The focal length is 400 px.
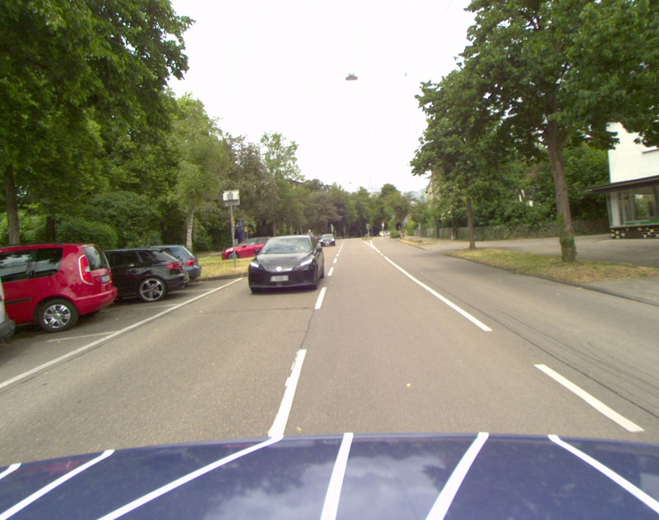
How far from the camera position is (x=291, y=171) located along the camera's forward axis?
51.1m

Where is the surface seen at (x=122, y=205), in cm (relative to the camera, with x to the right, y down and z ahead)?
(-1441, -379, 2775)

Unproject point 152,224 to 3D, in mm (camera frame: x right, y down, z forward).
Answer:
(-14346, -2906, 32296)

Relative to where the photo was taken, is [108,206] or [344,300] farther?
[108,206]

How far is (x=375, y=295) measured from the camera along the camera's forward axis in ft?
33.7

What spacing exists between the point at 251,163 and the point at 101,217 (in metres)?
11.5

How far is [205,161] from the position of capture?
19449 mm

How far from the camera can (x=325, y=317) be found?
798 centimetres

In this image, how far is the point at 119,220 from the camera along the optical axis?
27298 mm

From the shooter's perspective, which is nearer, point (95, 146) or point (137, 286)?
point (137, 286)

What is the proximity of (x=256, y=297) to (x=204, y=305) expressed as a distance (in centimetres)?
137

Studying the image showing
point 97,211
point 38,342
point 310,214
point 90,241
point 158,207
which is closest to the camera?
point 38,342

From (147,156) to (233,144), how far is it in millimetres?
6776

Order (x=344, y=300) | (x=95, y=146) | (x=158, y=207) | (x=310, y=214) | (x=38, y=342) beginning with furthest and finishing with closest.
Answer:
1. (x=310, y=214)
2. (x=158, y=207)
3. (x=95, y=146)
4. (x=344, y=300)
5. (x=38, y=342)

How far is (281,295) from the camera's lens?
10910 mm

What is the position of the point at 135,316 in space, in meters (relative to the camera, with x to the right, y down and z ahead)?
(-4.38, 1.24, 9.17)

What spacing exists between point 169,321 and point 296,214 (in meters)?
54.5

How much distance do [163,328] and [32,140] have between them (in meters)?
7.92

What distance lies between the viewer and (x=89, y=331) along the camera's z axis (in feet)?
26.4

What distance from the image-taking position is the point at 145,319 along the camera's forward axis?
8822mm

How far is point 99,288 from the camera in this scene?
321 inches

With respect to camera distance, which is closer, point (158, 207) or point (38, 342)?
point (38, 342)

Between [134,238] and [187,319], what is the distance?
23.4 metres
